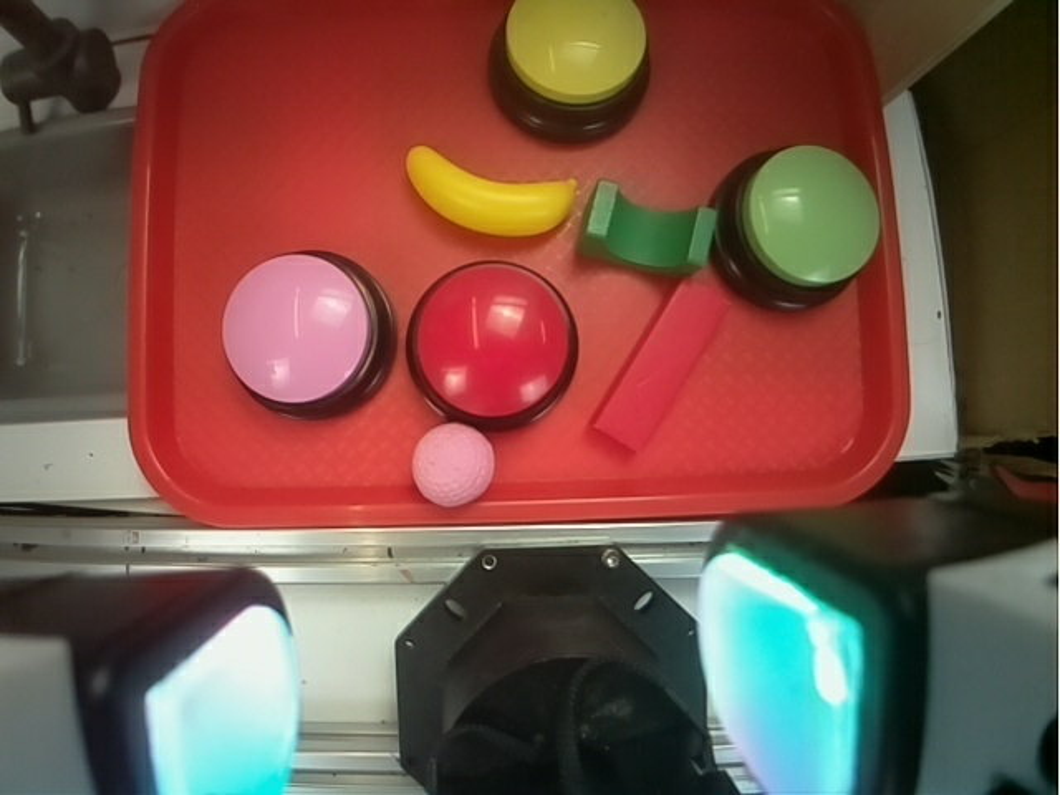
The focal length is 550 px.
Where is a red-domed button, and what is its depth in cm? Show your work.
Pixel: (492, 343)
Edge pixels: (432, 286), (552, 405)
Apparent size = sqrt((552 - 432)^2 + (405 - 286)^2) = 169 px
Actual size ≈ 8.2 cm
Depth = focal length * actual size / apparent size = 550 * 8.2 / 169 = 26.7 cm
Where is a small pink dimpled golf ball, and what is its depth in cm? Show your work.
Pixel: (451, 462)
Edge pixels: (452, 423), (452, 507)
Apparent size = 507 - 423 = 84 px
Actual size ≈ 4.0 cm
Depth = focal length * actual size / apparent size = 550 * 4.0 / 84 = 26.2 cm
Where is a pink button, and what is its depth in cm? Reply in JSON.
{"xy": [300, 332], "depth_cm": 25.2}
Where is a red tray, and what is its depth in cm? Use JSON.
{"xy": [284, 134], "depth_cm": 28.8}
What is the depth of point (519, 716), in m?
0.19
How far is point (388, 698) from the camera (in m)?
0.28
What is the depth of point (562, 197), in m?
0.27
